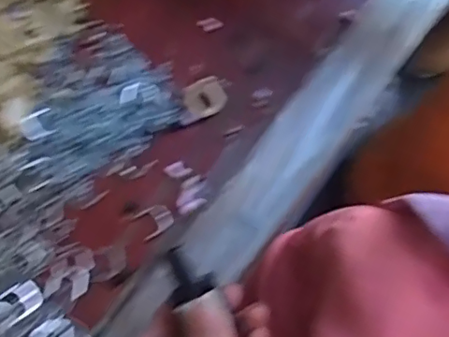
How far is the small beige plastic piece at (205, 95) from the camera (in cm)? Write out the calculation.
Opposite edges: (184, 104), (224, 89)
True span ≈ 2.9 cm
Apparent span = √((224 − 184)² + (104 − 89)²) = 43 px
Focal length ≈ 540 px
Depth = focal length × true span / apparent span = 540 × 2.9 / 43 = 36.4 cm
